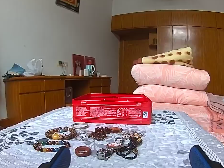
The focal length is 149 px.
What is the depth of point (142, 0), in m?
3.493
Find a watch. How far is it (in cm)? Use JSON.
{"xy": [108, 152], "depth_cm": 25.1}
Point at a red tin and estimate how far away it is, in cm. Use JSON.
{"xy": [112, 112], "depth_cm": 43.2}
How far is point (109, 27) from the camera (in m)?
3.840
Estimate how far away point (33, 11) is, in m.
1.611
